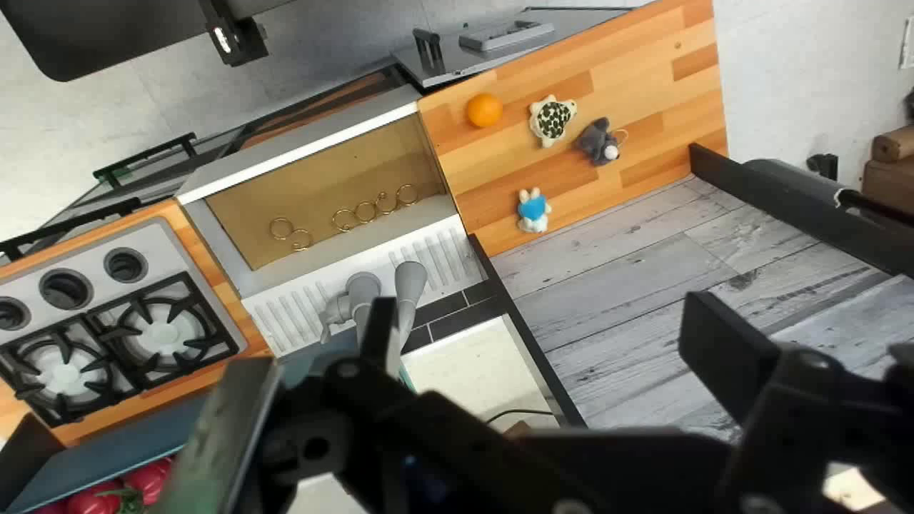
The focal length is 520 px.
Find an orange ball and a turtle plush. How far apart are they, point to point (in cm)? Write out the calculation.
Orange ball: pixel (483, 106), depth ≈ 67.9 cm
Turtle plush: pixel (553, 113), depth ≈ 71.9 cm
Difference across the image ≈ 9.8 cm
Depth difference = 71.9 - 67.9 = 4.0 cm
Straight-line distance = √(difference across the image² + depth difference²) = √(9.8² + 4.0²) = 10.6 cm
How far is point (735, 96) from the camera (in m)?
1.43
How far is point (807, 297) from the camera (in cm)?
58.9
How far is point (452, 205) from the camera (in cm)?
78.2
